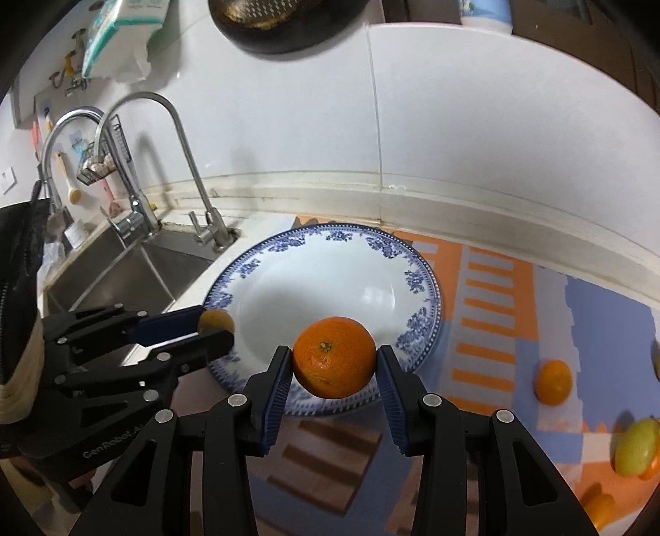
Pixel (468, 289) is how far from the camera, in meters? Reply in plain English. 0.214 metres, roughly.
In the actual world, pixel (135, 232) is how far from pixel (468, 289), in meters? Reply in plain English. Straight line: 0.635 metres.
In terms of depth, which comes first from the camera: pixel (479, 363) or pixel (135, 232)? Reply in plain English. Pixel (479, 363), I think.
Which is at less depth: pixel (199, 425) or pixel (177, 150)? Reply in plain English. pixel (199, 425)
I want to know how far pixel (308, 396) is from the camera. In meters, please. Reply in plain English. The depth is 0.156 metres.
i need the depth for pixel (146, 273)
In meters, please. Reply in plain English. 0.358 metres, roughly.
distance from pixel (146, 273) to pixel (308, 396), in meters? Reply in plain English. Somewhere around 0.385 metres.
